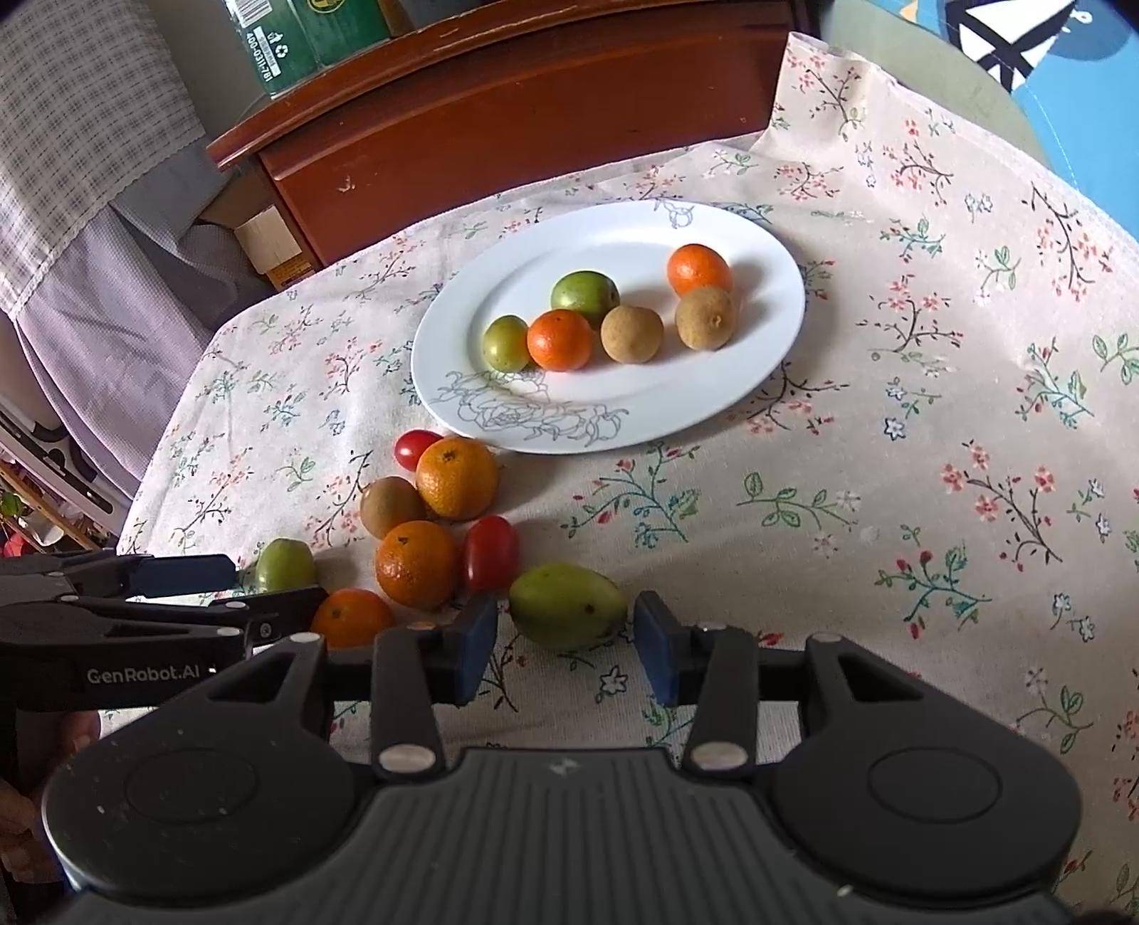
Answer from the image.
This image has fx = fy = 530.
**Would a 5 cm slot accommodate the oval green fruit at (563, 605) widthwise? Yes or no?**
yes

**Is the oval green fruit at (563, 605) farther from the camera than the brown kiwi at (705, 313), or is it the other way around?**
the brown kiwi

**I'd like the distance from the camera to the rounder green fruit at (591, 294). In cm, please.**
23.9 cm

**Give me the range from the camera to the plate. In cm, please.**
21.8 cm

